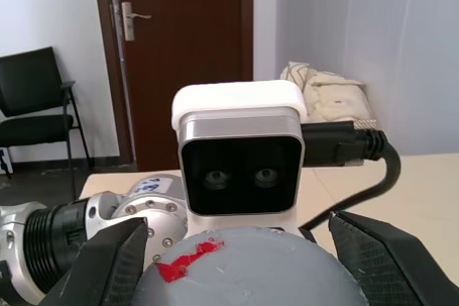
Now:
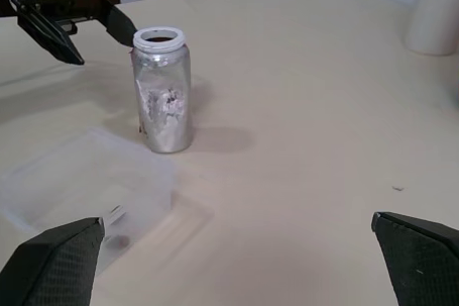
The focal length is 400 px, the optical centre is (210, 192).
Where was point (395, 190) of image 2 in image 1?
out of view
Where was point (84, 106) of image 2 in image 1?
out of view
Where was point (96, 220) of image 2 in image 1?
on the gripper
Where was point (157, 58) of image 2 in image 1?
out of view
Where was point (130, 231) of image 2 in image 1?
out of view
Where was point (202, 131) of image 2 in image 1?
out of view
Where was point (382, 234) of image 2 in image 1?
on the gripper
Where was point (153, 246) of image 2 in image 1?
out of view
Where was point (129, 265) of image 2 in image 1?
out of view
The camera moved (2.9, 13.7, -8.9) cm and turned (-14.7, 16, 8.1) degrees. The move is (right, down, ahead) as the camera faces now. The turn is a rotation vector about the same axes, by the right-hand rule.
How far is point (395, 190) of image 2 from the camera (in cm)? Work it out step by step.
In image 1: out of view, so can't triangulate
Depth: about 36.8 cm
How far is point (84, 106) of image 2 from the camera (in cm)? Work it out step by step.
In image 1: out of view, so can't triangulate
Depth: about 46.7 cm
